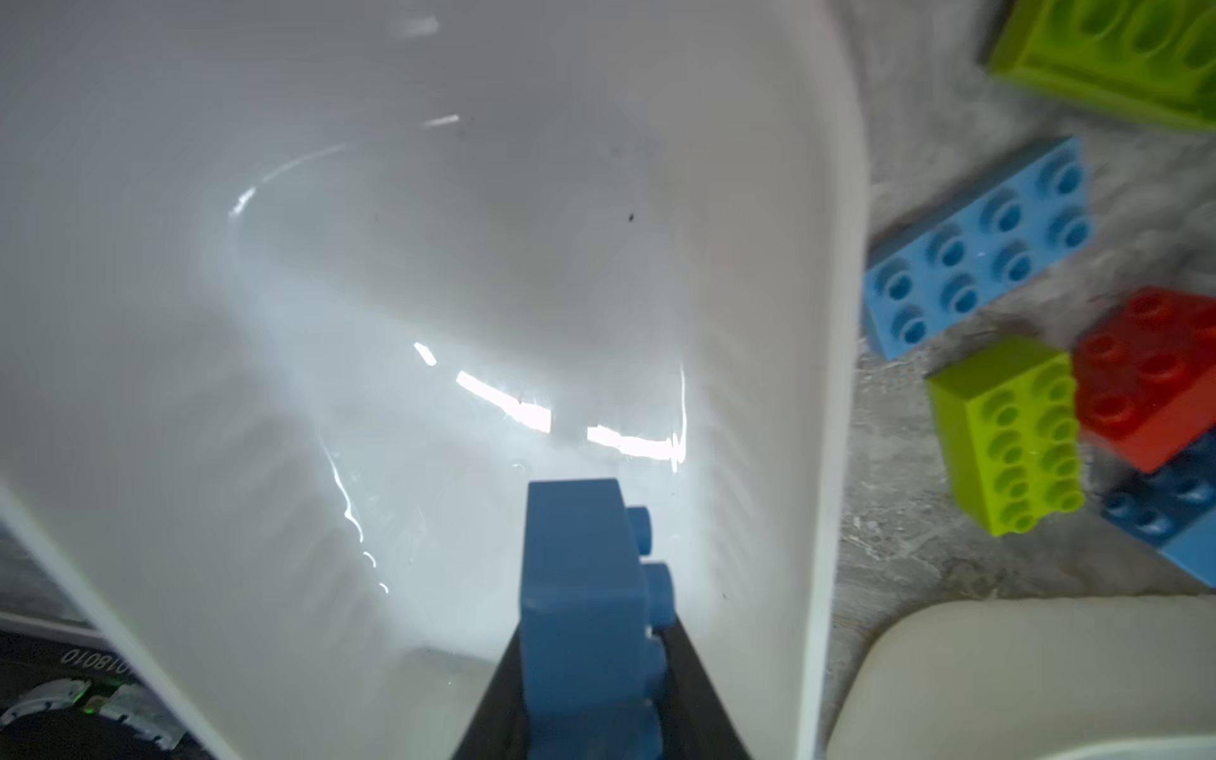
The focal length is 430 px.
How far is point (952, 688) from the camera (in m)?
0.164
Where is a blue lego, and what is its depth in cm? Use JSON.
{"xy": [1015, 223], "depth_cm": 12.2}
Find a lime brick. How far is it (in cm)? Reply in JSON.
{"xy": [1002, 397], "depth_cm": 13.7}
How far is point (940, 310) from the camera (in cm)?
13.4
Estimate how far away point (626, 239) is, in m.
0.123
